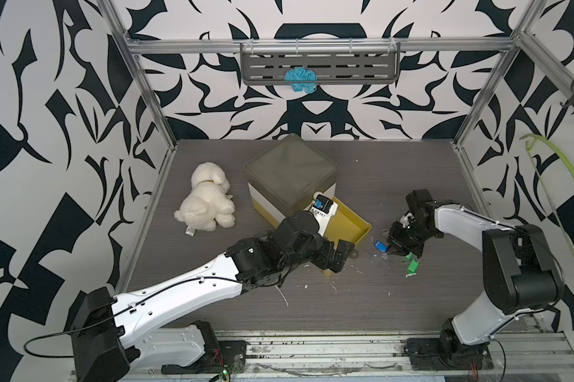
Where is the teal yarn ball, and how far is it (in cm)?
(298, 73), 92.7 cm
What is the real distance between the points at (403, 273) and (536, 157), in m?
0.508
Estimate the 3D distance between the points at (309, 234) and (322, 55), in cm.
64.2
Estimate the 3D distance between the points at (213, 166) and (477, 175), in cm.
98.5
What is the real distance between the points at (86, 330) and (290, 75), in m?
0.767
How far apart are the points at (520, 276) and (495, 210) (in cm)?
69.2
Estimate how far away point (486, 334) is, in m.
0.592
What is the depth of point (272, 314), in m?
0.826
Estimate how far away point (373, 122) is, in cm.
121.5
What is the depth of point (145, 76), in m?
1.023
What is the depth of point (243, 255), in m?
0.524
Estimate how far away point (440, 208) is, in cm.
67.8
